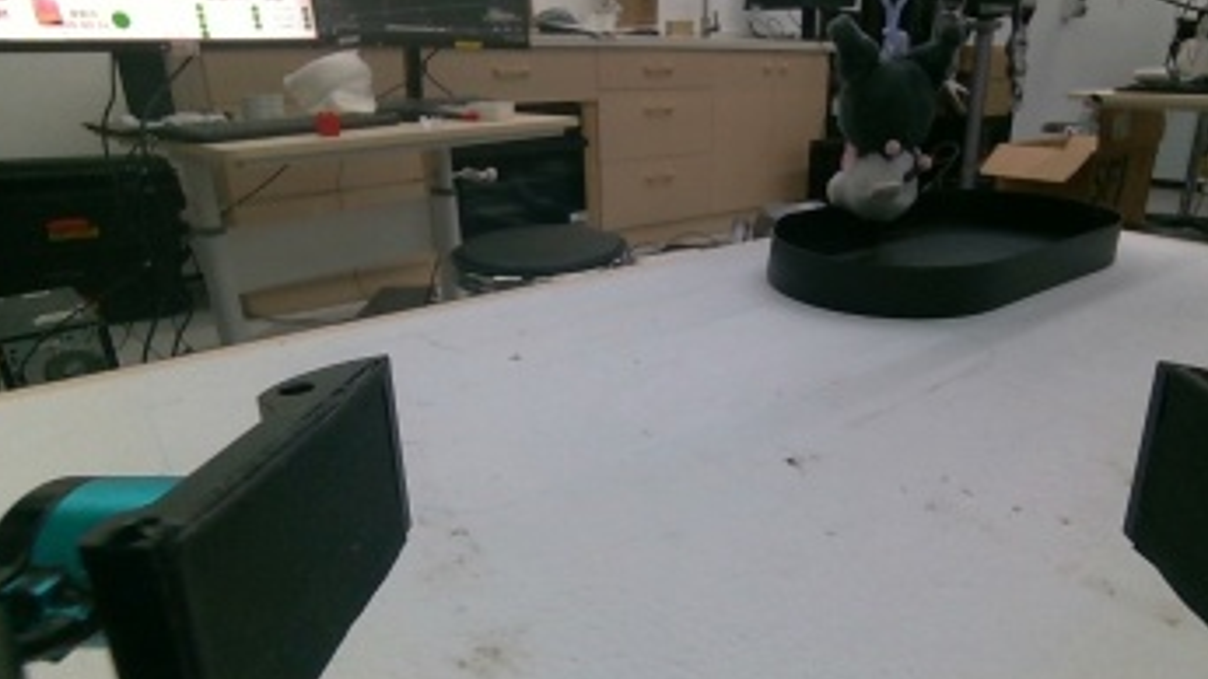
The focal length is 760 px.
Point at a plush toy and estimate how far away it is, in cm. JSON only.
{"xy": [887, 82], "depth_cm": 49.7}
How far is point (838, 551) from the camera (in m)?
0.22
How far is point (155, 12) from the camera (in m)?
1.38
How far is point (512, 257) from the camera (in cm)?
130.3
